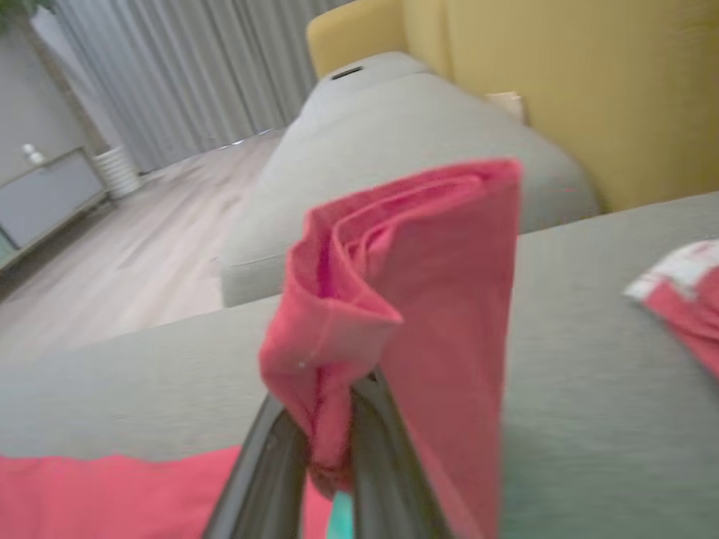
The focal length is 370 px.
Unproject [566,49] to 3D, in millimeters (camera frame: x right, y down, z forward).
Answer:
(293, -312, 567)

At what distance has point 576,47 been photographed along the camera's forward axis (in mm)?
539

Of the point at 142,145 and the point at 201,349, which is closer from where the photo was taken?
the point at 201,349

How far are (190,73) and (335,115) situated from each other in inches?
117.14

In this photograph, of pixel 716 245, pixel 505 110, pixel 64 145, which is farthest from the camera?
pixel 64 145

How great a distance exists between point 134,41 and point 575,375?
162.48 inches

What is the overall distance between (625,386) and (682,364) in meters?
0.032

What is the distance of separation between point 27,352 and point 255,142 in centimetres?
249.5

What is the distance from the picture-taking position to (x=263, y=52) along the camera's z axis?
127.08 inches

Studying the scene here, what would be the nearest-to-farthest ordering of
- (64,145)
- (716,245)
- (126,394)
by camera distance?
(716,245) < (126,394) < (64,145)

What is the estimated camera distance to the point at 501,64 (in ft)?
2.791

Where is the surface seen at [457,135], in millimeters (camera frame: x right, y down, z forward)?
(165, -225, 661)

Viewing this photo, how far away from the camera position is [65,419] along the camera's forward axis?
0.276 metres

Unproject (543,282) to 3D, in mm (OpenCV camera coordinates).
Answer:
(130, 10, 274)

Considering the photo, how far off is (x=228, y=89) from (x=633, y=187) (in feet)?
11.795

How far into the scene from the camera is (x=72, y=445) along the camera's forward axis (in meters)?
0.245

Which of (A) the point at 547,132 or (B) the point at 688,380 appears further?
(A) the point at 547,132

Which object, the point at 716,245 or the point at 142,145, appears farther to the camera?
the point at 142,145

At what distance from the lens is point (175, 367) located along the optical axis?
0.977 ft

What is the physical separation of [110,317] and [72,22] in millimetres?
3308

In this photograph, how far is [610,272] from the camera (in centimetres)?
26.7

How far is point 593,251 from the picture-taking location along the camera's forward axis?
0.298 metres

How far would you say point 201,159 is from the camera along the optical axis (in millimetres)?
3359
